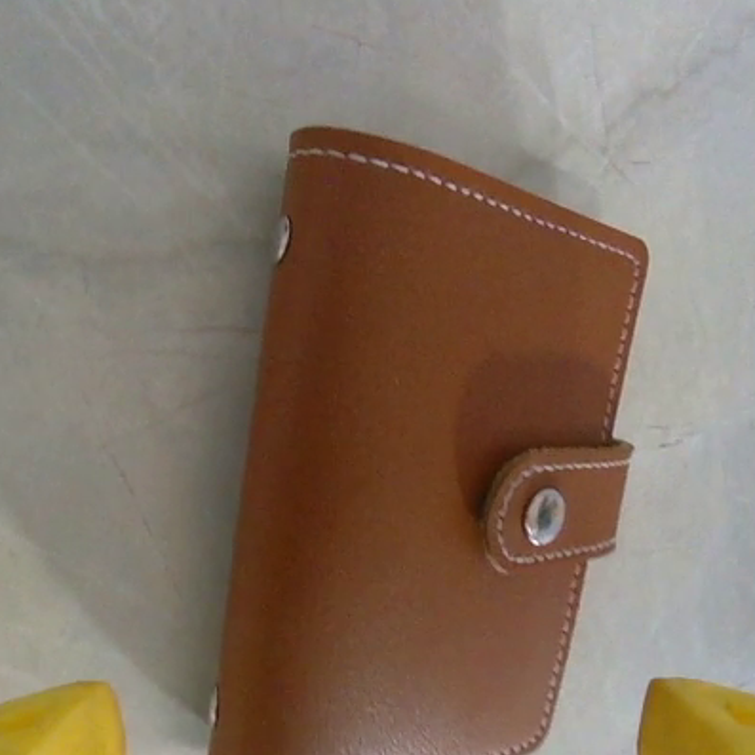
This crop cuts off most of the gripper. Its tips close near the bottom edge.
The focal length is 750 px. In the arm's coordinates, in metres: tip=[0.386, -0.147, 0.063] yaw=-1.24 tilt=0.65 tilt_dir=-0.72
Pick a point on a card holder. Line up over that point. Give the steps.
Card holder: pixel (423, 495)
Where the gripper would land: (297, 657)
Gap right in the image ≈ 0.021 m
Gap up in the image ≈ 0.022 m
Image right, in the arm's axes = (cos(yaw), sin(yaw)) = (cos(-1.24), sin(-1.24)) = (0.325, -0.946)
Image up, in the arm's axes = (-sin(yaw), cos(yaw)) = (0.946, 0.325)
Move = gap right * image right + gap up * image up = 0.021 * (0.325, -0.946) + 0.022 * (0.946, 0.325) = (0.028, -0.013) m
Target = tip + move = (0.386, -0.147) + (0.028, -0.013) = (0.414, -0.160) m
Distance to move = sqrt(0.028^2 + (-0.013)^2) = 0.031 m
Lined up before moving (within 0.02 m)? 0.031 >= 0.02, so no
